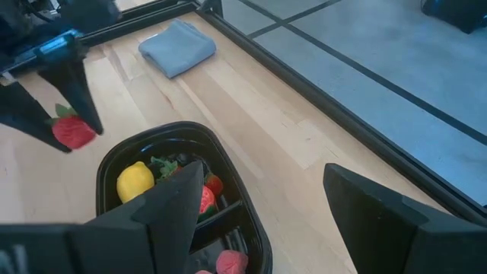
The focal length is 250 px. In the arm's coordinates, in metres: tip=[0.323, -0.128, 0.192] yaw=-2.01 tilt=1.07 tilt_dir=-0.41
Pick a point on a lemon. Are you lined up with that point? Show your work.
Lemon: pixel (136, 181)
Where the gripper would land if lowered vertically: (264, 267)
Error right in the picture ≈ -0.149 m
Error up in the picture ≈ 0.097 m
Picture right, in the arm's axes = (cos(yaw), sin(yaw)) = (cos(-2.01), sin(-2.01)) = (-0.425, -0.905)
Picture up, in the arm's axes = (-sin(yaw), cos(yaw)) = (0.905, -0.425)
Move = error right * picture right + error up * picture up = -0.149 * (-0.425, -0.905) + 0.097 * (0.905, -0.425) = (0.151, 0.094) m
Goal = tip + move = (0.323, -0.128) + (0.151, 0.094) = (0.474, -0.034) m
Distance to move = sqrt(0.151^2 + 0.094^2) = 0.178 m
Lined up (within 0.02 m)? 0.178 >= 0.02, so no
